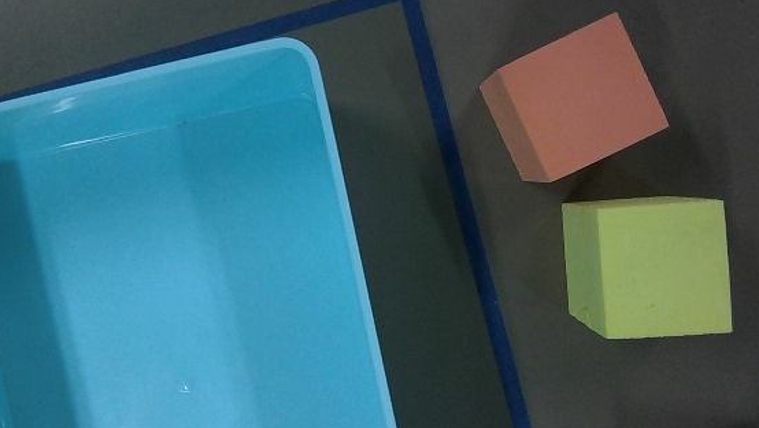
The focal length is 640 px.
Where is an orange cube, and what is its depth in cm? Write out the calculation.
Pixel: (567, 104)
Opposite edges: (501, 136), (643, 69)
Span in pixels = √((643 − 501)² + (136 − 69)²) = 157 px
Actual span ≈ 7.7 cm
Depth = focal length × actual span / span in pixels = 640 × 7.7 / 157 = 31.4 cm
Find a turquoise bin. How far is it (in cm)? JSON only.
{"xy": [141, 343], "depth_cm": 37.3}
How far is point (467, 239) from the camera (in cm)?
36.4
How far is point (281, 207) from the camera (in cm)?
36.7
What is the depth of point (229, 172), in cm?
36.7
